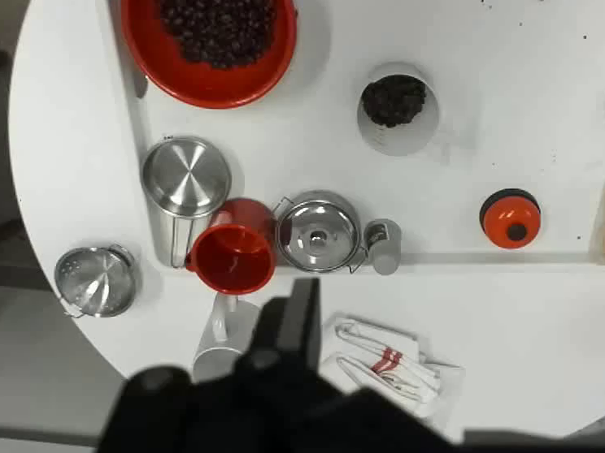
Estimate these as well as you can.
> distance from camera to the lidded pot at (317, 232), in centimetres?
Close to 69.4 cm.
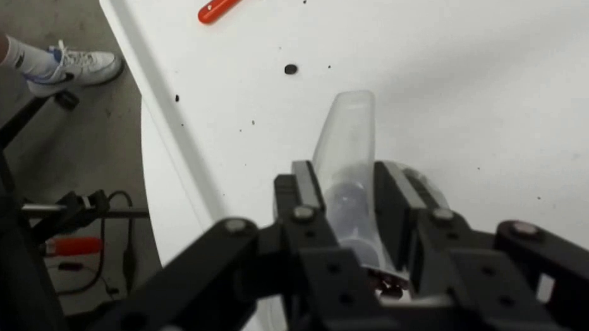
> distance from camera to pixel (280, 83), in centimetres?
Close to 41.5 cm.
